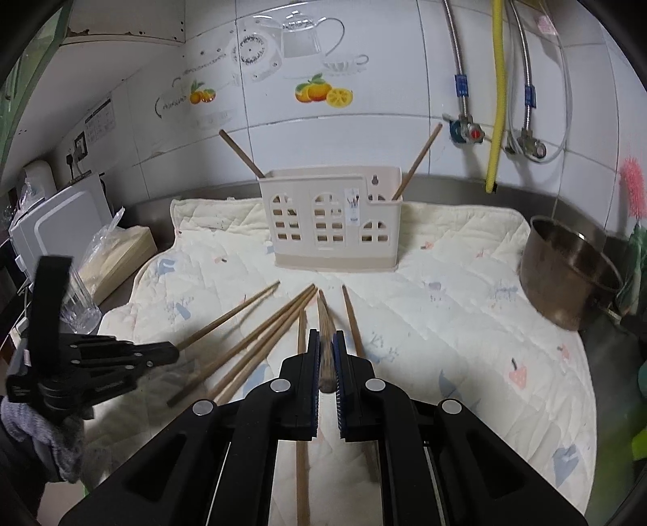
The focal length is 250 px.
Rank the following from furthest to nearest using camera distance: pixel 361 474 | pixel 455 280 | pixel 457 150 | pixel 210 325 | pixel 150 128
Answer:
pixel 150 128
pixel 457 150
pixel 455 280
pixel 210 325
pixel 361 474

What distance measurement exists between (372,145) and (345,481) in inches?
18.29

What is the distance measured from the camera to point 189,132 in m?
0.411

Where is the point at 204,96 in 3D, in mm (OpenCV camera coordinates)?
(-238, -357, 361)

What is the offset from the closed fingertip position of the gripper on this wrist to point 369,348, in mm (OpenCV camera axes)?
(48, 40, 120)

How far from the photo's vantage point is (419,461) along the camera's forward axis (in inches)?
1.80

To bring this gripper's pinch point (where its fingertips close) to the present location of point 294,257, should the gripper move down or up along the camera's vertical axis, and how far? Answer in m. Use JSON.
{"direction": "up", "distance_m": 0.064}

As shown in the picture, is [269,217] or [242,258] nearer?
[269,217]

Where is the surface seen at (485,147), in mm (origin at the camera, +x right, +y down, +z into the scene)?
(300, -235, 341)

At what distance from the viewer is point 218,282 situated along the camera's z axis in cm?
37.2

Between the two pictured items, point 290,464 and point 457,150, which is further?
point 457,150

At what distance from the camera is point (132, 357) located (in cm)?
15.4

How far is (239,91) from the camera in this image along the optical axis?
1.162 ft

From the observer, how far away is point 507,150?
0.325m

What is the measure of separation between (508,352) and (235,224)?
1.629 feet

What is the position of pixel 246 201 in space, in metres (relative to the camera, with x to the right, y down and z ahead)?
(-0.143, -0.138, 0.439)

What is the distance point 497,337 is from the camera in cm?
23.0

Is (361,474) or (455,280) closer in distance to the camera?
(361,474)

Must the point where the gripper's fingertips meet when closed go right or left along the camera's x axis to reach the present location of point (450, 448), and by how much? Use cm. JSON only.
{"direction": "right", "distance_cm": 3.5}

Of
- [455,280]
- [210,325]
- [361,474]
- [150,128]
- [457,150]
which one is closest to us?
[361,474]

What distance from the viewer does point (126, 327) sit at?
289 mm

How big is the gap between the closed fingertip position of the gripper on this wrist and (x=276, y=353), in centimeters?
14.3

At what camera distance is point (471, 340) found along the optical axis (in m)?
0.235

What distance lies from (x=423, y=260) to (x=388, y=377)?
0.720 ft

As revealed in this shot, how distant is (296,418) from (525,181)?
0.555m

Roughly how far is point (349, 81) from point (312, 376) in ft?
1.440

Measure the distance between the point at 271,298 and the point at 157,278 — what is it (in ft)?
0.814
